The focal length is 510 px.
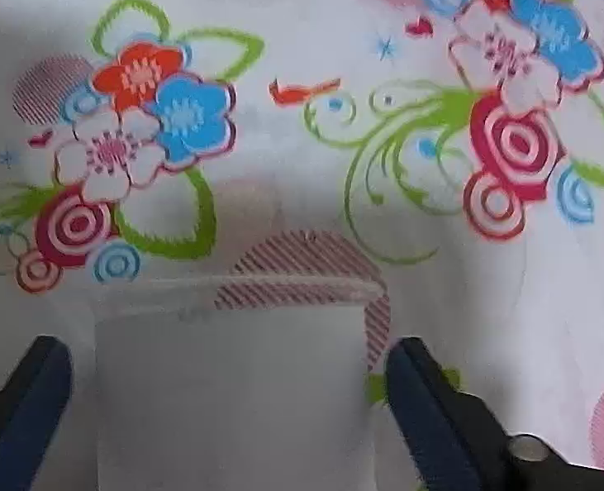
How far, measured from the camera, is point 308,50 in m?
0.212

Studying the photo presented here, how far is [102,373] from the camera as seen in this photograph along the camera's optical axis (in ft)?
0.328

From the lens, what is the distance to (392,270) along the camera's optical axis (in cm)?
17.9

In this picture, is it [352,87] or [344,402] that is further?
[352,87]

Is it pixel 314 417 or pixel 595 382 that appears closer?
pixel 314 417

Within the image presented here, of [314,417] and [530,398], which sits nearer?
[314,417]

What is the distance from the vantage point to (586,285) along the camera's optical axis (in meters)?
0.191

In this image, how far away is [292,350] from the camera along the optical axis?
0.311 ft

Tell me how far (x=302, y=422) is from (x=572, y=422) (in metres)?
0.134

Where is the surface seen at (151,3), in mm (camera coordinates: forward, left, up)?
(211, 68, 113)

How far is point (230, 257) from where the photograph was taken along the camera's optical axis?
0.172 metres

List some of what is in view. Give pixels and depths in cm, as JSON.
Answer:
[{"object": "frosted translucent plastic cup", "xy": [235, 443], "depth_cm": 8.8}]

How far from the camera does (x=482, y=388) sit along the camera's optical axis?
0.168 meters

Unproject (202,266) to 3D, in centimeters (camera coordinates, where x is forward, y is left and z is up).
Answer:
(16.9, 3.3, -0.7)

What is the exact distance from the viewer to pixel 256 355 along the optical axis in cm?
9.2

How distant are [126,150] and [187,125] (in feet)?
0.085
